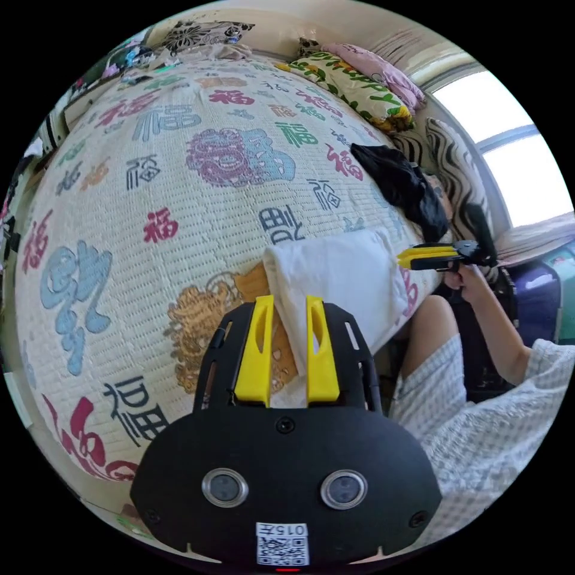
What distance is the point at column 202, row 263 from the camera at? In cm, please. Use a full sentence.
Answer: The distance from the camera to the point at column 202, row 263 is 17.1cm.
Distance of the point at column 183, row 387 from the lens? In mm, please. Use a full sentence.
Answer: The point at column 183, row 387 is at a depth of 139mm.
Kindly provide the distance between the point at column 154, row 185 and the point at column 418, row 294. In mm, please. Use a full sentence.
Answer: The 3D distance between the point at column 154, row 185 and the point at column 418, row 294 comes to 583mm.
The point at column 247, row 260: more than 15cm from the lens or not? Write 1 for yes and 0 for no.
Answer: 1
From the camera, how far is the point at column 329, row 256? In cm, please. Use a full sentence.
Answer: In camera coordinates, the point at column 329, row 256 has a depth of 21.1cm.
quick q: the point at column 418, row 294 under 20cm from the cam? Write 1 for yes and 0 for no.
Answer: 0
